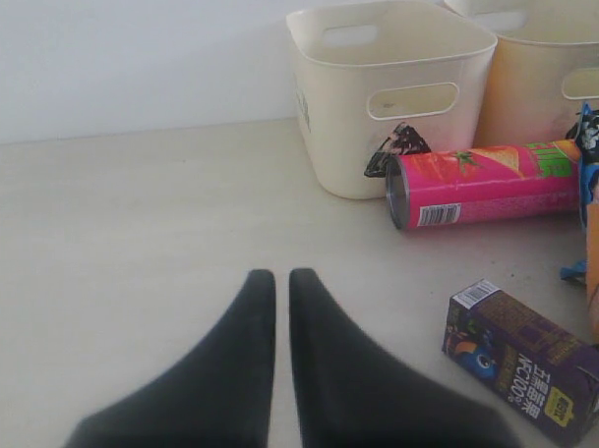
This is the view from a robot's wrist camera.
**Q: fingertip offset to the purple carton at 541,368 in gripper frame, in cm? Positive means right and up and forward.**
13.3, -10.4, 10.4

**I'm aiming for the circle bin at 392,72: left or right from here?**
right

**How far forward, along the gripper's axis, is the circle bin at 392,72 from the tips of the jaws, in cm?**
31.5

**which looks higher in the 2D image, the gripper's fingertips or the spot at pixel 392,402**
the gripper's fingertips

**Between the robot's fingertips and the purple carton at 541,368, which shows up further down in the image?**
the purple carton at 541,368

